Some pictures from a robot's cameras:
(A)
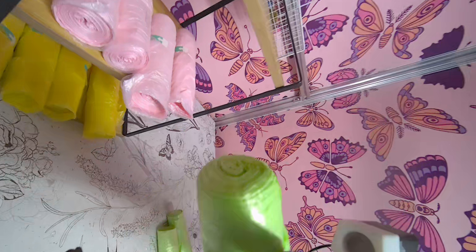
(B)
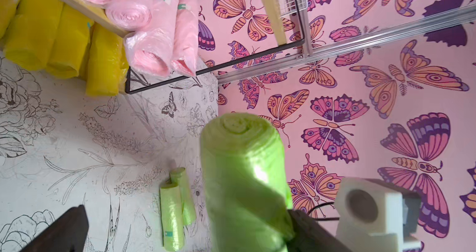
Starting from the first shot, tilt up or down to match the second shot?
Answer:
Down.
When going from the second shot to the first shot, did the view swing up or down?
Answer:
Up.
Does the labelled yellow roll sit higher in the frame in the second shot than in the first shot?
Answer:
Yes.
